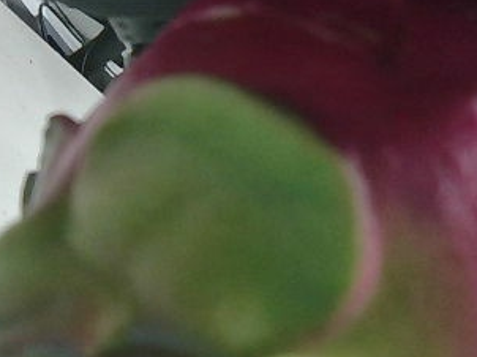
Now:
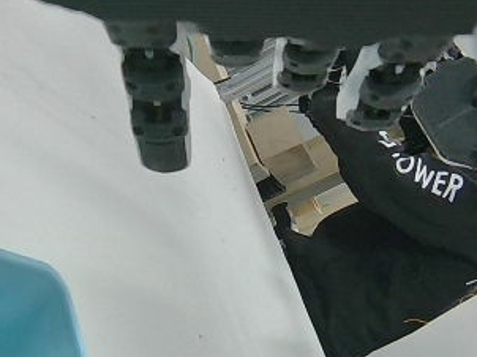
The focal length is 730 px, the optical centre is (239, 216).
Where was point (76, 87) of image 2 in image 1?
hidden
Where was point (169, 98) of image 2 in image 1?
moved
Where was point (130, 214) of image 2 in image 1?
hidden
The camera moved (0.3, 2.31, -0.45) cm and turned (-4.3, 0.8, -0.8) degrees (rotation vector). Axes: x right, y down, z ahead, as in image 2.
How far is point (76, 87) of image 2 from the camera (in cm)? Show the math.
Match in image 1: hidden, so can't triangulate
Estimated depth ≈ 65.5 cm
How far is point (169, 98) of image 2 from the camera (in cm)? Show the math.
Match in image 1: it moved, so can't triangulate
Estimated depth ≈ 19.1 cm
